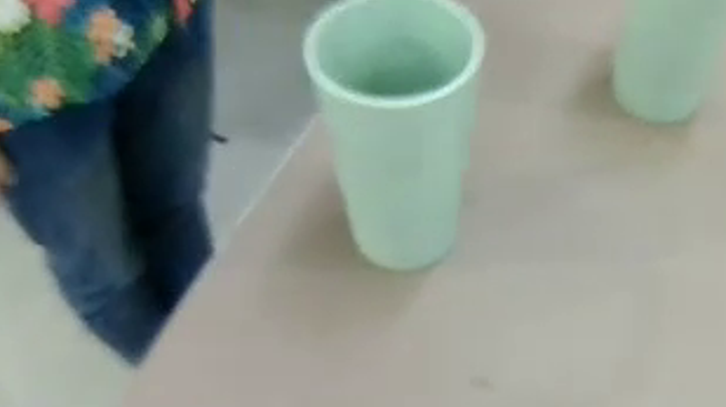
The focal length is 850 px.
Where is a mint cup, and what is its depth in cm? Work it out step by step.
Location: (391, 52)
Edges: (327, 128), (473, 128)
Size in pixels = 473 - 327 = 146 px
Real size ≈ 7.5 cm
Distance = focal length * real size / size in pixels = 850 * 7.5 / 146 = 43.7 cm
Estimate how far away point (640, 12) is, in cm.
52.7
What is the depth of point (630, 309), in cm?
52.0
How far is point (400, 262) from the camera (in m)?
0.52
